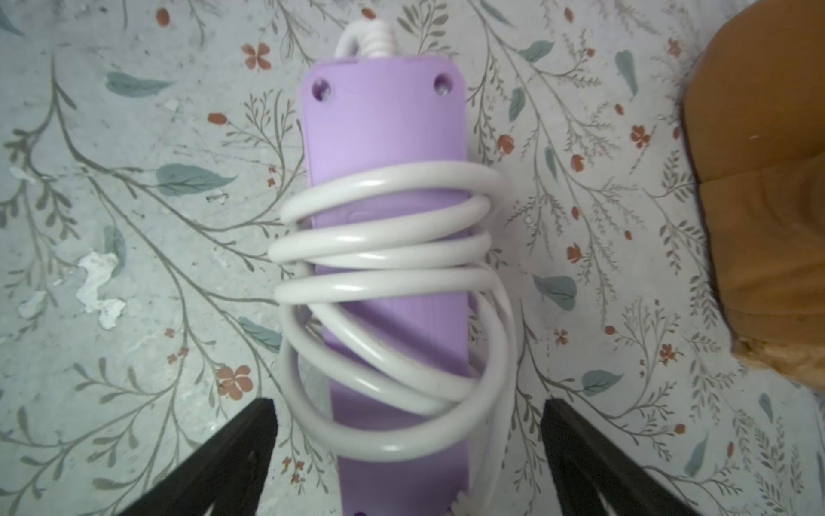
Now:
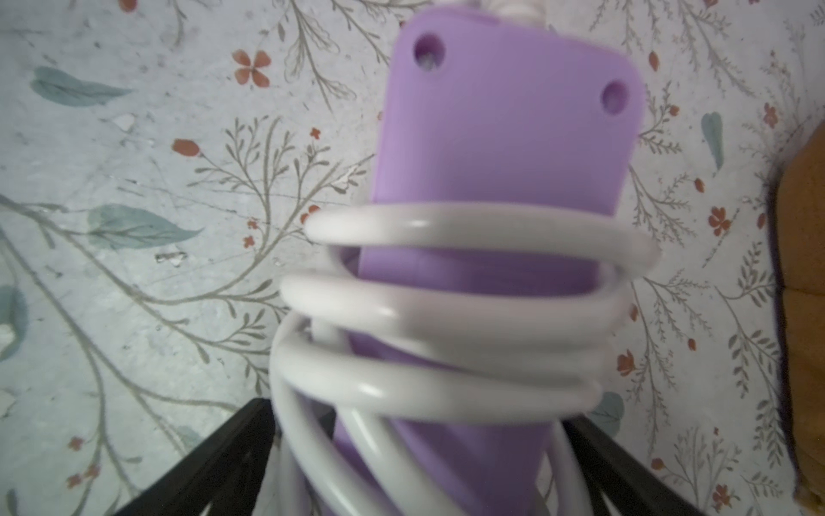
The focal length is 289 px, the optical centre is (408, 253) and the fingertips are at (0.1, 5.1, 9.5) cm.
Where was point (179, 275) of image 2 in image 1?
[224, 210]
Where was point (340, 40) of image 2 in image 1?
[318, 28]
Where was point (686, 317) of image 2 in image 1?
[620, 214]
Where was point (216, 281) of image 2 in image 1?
[251, 212]
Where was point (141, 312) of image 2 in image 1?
[201, 238]
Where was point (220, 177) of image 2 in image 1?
[244, 138]
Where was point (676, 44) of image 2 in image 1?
out of view
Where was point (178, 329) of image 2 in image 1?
[229, 248]
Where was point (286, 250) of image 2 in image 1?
[298, 186]
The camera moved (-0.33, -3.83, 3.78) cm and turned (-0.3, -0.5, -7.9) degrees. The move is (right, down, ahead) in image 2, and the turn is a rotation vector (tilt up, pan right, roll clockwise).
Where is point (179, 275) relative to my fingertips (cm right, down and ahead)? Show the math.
Match in image 1: (224, 210)
Lens distortion: small
Without the rotation = (224, 210) rotated by (0.3, 0.5, 7.9) degrees = (235, 184)
Shift in y = 184 − 275 = -91 px
Pixels from centre = 184 − 253 = -69 px
Depth = (focal length × move down − pixels from centre × move ahead) / shift = (289 × (-3.83) − (-69) × 3.78) / (-91) = (-1106.87 − (-260.82)) / (-91) = -846.05 / (-91) = 9.3 cm
Right of the camera = (x − centre x) × depth / focal length = (179 − 408) × 9.3 / 289 = -7.4 cm
Down from the camera = (y − centre y) × depth / focal length = (275 − 253) × 9.3 / 289 = 0.7 cm
Offset = (right, down, depth) − fingertips = (-7.4, 0.7, 9.3) − (0.1, 5.1, 9.5) = (-7.5, -4.4, -0.2) cm
Would the fingertips close on that exact spot? no
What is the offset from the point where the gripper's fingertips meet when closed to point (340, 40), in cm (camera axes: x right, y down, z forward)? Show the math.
Match in image 1: (318, 28)
Lens distortion: small, but non-square pixels can throw off triangulation
Depth by eye ≈ 11.6 cm
Right of the camera ≈ -2.8 cm
Down from the camera ≈ -8.0 cm
Offset = (right, down, depth) − fingertips = (-2.8, -8.0, 11.6) − (0.1, 5.1, 9.5) = (-2.9, -13.1, 2.1) cm
Would the fingertips close on that exact spot? no
